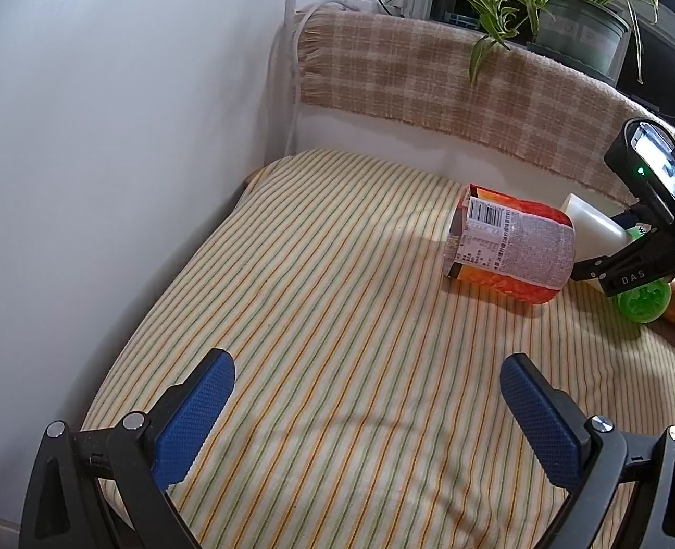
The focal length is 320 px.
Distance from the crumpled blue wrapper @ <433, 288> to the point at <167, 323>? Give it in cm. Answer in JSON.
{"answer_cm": null}
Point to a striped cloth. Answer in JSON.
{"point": [311, 350]}
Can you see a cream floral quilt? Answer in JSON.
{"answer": false}
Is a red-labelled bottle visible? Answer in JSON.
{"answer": true}
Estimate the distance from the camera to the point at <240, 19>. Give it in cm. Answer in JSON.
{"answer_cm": 25.2}
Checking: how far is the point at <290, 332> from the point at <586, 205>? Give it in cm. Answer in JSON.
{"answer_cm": 29.3}
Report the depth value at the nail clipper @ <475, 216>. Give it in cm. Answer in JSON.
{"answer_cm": null}
